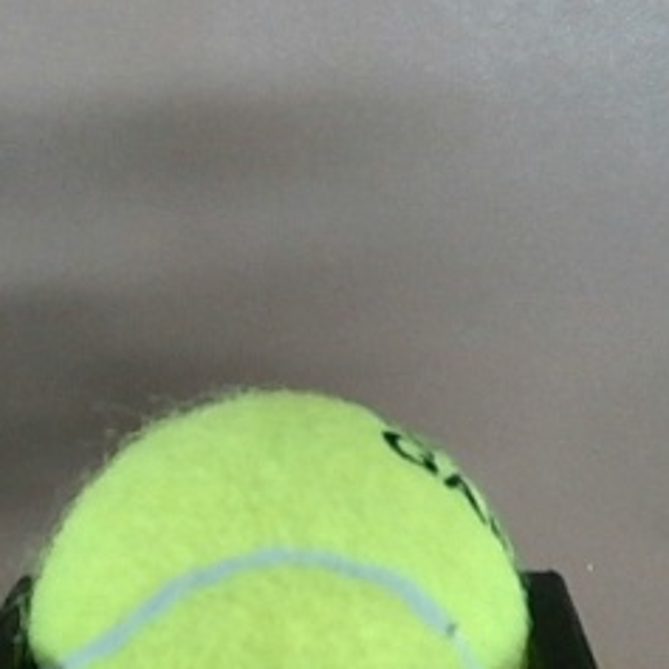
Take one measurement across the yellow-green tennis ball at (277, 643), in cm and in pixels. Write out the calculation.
Real span ≈ 5.7 cm
Edge pixels: (29, 643), (526, 643)
Apparent span = 526 - 29 = 497 px
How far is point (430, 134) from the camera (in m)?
0.34
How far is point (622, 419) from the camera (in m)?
0.34
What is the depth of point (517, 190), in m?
0.34
